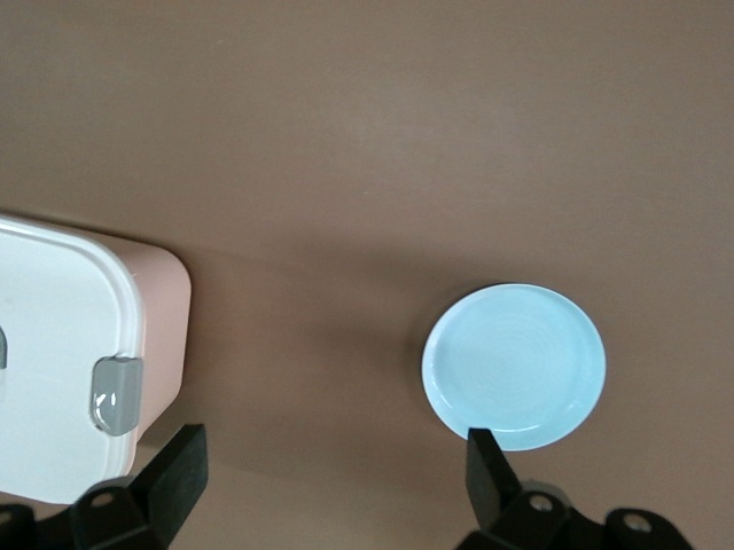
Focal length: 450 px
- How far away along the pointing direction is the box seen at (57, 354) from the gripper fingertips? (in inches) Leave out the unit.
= 7.3
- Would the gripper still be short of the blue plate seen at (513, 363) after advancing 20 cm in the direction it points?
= Yes
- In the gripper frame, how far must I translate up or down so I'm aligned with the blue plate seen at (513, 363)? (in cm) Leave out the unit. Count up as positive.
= -6.8
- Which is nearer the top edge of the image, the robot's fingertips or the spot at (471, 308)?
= The spot at (471, 308)
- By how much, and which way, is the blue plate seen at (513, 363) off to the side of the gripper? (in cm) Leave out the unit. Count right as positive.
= 16.6
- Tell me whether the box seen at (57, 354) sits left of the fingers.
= Yes
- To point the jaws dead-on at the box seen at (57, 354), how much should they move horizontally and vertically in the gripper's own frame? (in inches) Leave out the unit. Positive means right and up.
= (-9.3, -0.9)
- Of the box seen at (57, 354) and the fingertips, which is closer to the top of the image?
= The box seen at (57, 354)
